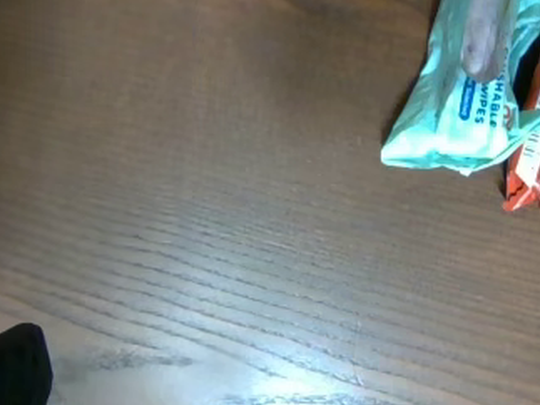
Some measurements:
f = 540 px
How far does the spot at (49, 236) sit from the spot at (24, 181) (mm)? 30 mm
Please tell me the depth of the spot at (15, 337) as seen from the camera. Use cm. 9.5 cm
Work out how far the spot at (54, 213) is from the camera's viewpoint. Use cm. 27.9 cm
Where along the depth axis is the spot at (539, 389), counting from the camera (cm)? 27.2 cm
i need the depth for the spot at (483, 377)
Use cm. 27.3 cm
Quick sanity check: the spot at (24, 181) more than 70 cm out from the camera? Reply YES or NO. NO
